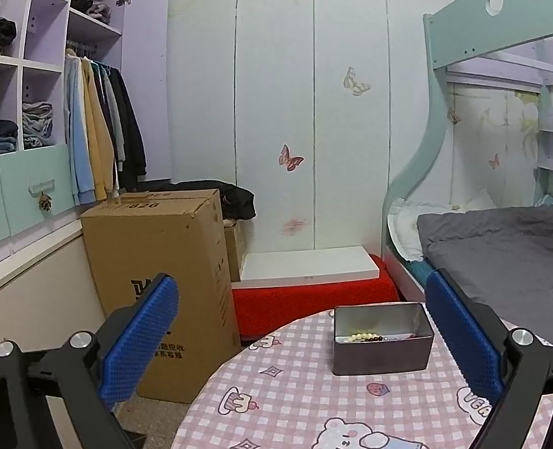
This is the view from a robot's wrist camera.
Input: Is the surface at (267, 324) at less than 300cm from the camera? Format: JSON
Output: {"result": true}
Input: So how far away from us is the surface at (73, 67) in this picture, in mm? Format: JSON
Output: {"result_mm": 902}
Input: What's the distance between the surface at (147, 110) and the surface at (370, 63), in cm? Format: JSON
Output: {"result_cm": 114.8}
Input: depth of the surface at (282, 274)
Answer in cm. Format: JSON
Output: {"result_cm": 142.3}
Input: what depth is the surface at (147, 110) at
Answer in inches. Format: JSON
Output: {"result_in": 54.6}
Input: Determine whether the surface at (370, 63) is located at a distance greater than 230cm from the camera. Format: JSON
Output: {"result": false}
